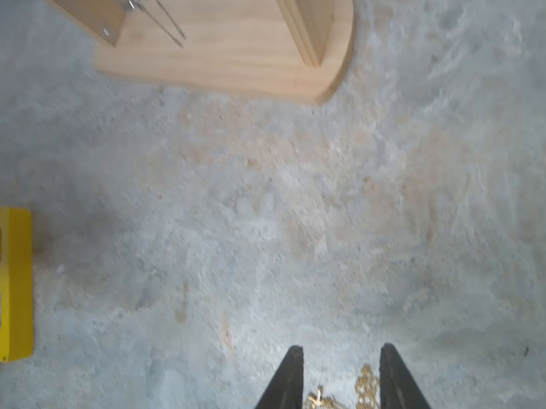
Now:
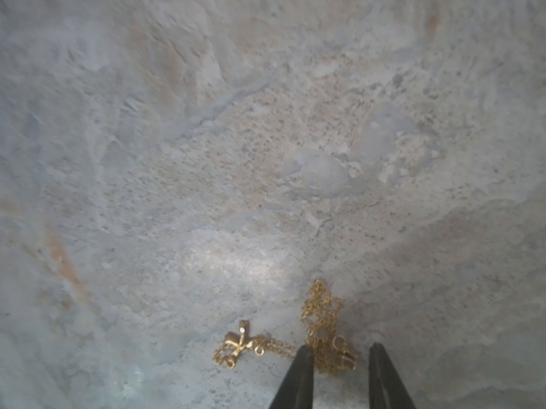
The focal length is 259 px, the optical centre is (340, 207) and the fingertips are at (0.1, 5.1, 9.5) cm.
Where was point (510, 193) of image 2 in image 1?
[476, 325]
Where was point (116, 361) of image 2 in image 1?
[239, 403]
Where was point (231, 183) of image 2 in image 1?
[324, 301]
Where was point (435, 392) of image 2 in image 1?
out of view
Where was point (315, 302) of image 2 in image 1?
[364, 378]
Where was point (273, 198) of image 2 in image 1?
[345, 312]
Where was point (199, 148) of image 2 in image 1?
[311, 282]
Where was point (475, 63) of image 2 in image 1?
[451, 256]
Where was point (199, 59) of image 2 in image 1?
[318, 240]
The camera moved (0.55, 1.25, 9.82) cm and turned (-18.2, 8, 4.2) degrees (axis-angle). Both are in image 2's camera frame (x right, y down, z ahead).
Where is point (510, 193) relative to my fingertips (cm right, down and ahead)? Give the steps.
In image 1: (476, 325)
Lens distortion: small
With the camera's turn undone = (476, 325) rotated by (18.2, -8, -4.2) degrees = (429, 224)
Shift in x = 429 - 510 = -81 px
Pixels from centre = 429 - 340 = 89 px
Depth = (focal length × move right - pixels from centre × move ahead) / shift = (259 × 0.55 - 89 × 9.82) / (-81) = (142.45 - 873.98) / (-81) = -731.53 / (-81) = 9.0 cm
Right of the camera = (x - centre x) × depth / focal length = (510 - 340) × 9.0 / 259 = 5.9 cm
Down from the camera = (y - centre y) × depth / focal length = (193 - 207) × 9.0 / 259 = -0.5 cm
Offset = (right, down, depth) - fingertips = (5.9, -0.5, 9.0) - (0.1, 5.1, 9.5) = (5.8, -5.6, -0.5) cm
Between the fingers? no
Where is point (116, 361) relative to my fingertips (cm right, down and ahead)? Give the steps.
In image 1: (239, 403)
Lens distortion: small
With the camera's turn undone = (239, 403) rotated by (18.2, -8, -4.2) degrees = (226, 310)
Shift in x = 226 - 116 = 110 px
Pixels from centre = 226 - 340 = -114 px
Depth = (focal length × move right - pixels from centre × move ahead) / shift = (259 × 0.55 - (-114) × 9.82) / 110 = (142.45 - (-1119.48)) / 110 = 1261.93 / 110 = 11.5 cm
Right of the camera ≈ -10.0 cm
Down from the camera ≈ 6.4 cm
Offset = (right, down, depth) - fingertips = (-10.0, 6.4, 11.5) - (0.1, 5.1, 9.5) = (-10.1, 1.3, 2.0) cm
Between the fingers? no
